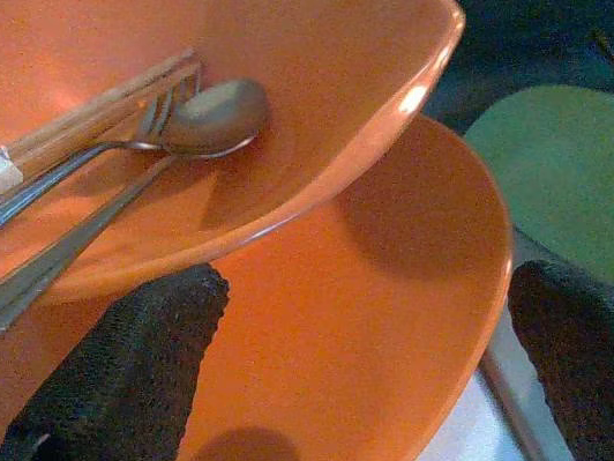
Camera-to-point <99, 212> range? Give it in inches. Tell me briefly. Point <99, 212> appears at a camera distance of 5.8 inches.
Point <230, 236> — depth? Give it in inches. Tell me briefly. Point <230, 236> lies at roughly 4.2 inches from the camera.
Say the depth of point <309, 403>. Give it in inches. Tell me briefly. The depth at point <309, 403> is 5.7 inches.
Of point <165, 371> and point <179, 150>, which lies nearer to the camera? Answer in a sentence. Between point <165, 371> and point <179, 150>, the one more in the foreground is point <165, 371>.
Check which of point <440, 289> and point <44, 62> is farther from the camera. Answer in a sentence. Between point <440, 289> and point <44, 62>, the one lying at greater depth is point <44, 62>.
